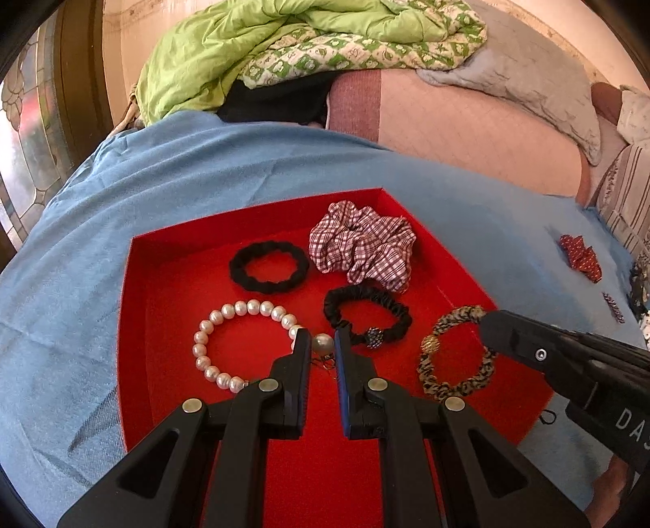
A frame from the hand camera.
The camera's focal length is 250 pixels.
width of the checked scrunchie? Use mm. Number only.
79
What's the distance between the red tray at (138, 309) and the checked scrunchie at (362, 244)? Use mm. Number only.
169
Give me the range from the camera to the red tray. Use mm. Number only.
142
